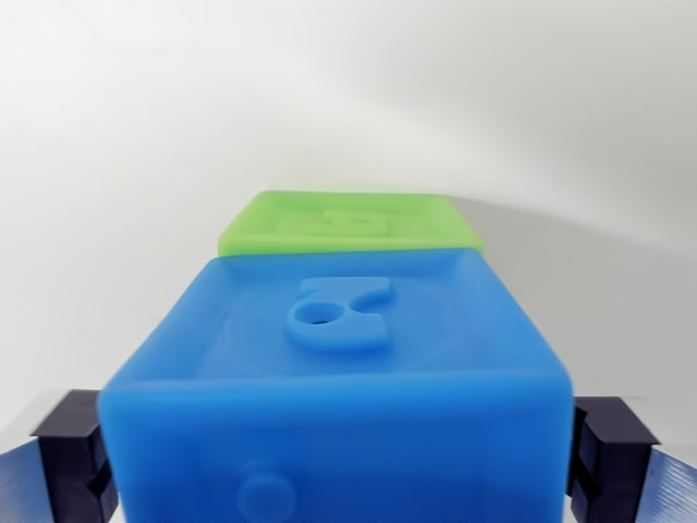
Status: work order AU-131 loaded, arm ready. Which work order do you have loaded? The loaded work order is AU-131.
Quick one: depth of the glossy blue plastic cube near 338,403? ~6.4 cm
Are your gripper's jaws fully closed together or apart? Apart, with a block between them
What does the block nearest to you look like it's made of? Plastic
Say the depth of the green plastic cube near 349,223. ~12.9 cm
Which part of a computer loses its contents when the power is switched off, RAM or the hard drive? RAM
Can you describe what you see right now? I see a blue plastic block with a raised symbol on top between the dark tips of my gripper, with a green block just behind it on a plain white surface.
